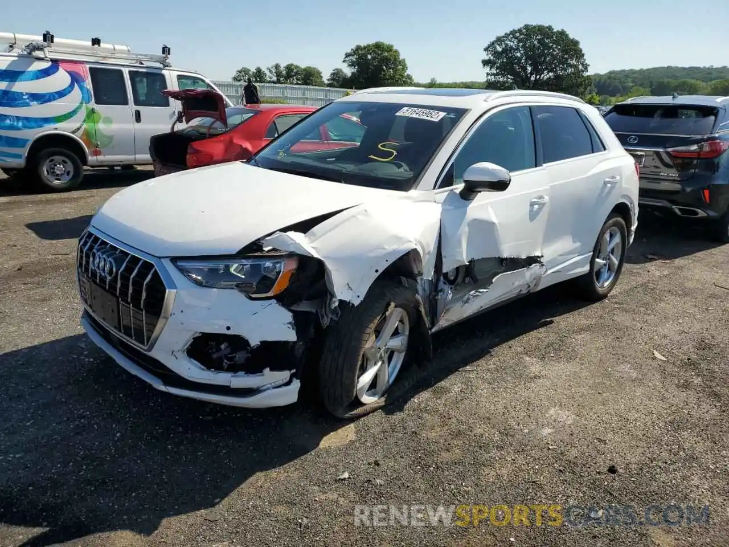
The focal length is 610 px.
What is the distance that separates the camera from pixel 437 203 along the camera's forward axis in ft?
11.6

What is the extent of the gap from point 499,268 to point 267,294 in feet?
5.95

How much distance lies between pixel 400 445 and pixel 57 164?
832 centimetres

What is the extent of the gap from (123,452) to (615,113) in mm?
7774

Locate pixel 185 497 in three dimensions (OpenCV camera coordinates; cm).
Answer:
(-81, 101, 273)

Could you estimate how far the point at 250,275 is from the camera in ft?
9.29

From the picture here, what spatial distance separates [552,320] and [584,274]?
54cm

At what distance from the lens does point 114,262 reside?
3.03 metres

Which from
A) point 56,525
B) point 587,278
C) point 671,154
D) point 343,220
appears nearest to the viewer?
point 56,525

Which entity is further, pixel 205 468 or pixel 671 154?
pixel 671 154

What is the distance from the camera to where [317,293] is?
9.82 ft

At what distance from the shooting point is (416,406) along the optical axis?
3.59 metres

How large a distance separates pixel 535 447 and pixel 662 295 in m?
3.31

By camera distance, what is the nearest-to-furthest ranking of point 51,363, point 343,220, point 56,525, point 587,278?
1. point 56,525
2. point 343,220
3. point 51,363
4. point 587,278

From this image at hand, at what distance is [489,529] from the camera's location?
105 inches

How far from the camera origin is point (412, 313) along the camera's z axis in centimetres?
346

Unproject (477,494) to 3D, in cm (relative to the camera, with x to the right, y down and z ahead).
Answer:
(54, 105, 287)

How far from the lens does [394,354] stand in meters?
3.60

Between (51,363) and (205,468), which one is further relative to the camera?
(51,363)

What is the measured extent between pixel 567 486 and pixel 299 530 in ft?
4.37

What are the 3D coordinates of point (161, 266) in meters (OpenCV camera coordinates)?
(-0.95, -0.03, 2.84)

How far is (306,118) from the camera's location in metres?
4.83

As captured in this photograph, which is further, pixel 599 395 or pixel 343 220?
pixel 599 395
